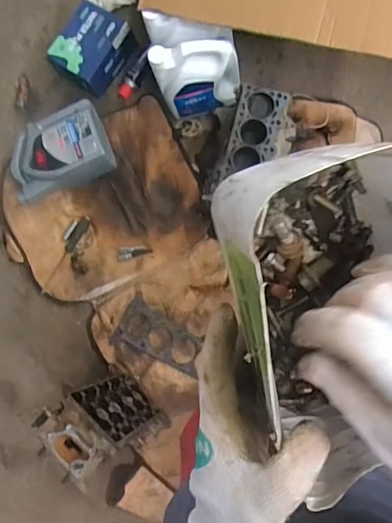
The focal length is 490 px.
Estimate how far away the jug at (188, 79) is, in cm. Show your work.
Edges: (154, 76), (239, 76)
Physical span ~ 23.4 cm
Apparent span = 239 - 154 = 85 px
Distance = focal length * physical span / apparent span = 490 * 23.4 / 85 = 134.9 cm
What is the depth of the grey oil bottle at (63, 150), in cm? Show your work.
Edges: (9, 170), (107, 135)
Physical span ~ 29.4 cm
Apparent span = sqrt((107 - 9)**2 + (170 - 135)**2) = 104 px
Distance = focal length * physical span / apparent span = 490 * 29.4 / 104 = 138.5 cm
